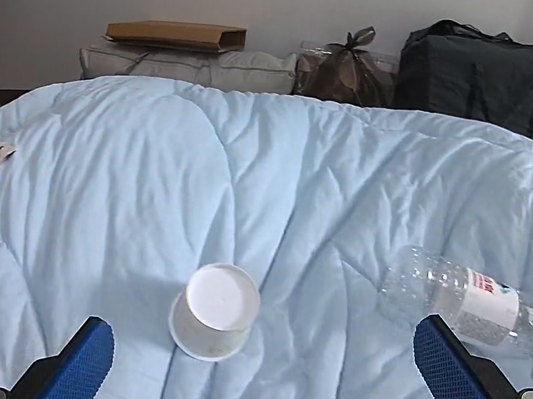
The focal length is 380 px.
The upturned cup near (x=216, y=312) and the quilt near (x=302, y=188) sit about 214mm from each other.
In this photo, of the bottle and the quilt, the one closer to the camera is the bottle.
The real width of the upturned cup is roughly 52mm.
